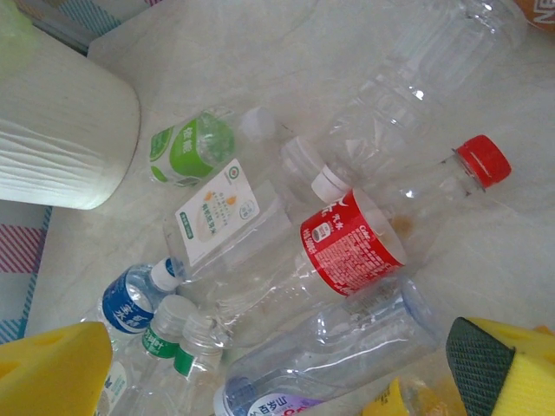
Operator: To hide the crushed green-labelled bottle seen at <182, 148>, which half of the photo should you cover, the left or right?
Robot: left
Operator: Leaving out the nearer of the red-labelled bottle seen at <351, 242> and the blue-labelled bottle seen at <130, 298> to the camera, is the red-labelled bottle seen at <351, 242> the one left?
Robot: no
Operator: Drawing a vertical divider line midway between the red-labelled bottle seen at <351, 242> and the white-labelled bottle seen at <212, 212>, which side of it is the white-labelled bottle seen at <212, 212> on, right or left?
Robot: left
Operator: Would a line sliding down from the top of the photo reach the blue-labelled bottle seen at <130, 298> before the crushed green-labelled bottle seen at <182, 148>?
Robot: no
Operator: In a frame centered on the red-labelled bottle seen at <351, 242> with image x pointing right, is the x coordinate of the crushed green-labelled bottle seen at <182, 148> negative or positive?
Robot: negative
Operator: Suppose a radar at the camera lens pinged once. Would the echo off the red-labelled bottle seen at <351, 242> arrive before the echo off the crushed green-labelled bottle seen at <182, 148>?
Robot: yes
